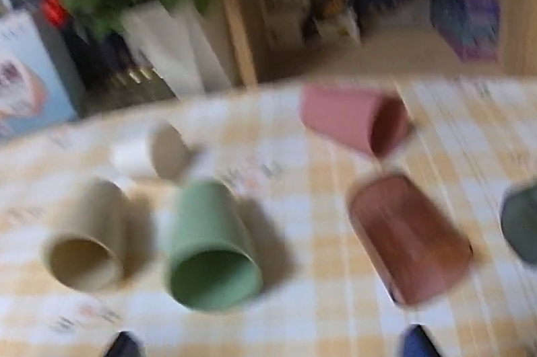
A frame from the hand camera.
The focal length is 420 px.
[request] Suppose I flip the picture like a mirror. Where does the red cup @ (366, 120) land relative to the tan cup @ (73, 232): left or right?
[reply] Left
[request] A curtain drawn across the picture starting from the right side would cover which first, the red cup @ (366, 120) or the tan cup @ (73, 232)?
[reply] The red cup
[request] Which side of the frame, right or left, holds the box @ (10, 74)?
[reply] Left
[request] Treating the picture as a map oriented with north at the top, which is further south: the tan cup @ (73, 232) or the red cup @ (366, 120)?
[reply] The tan cup
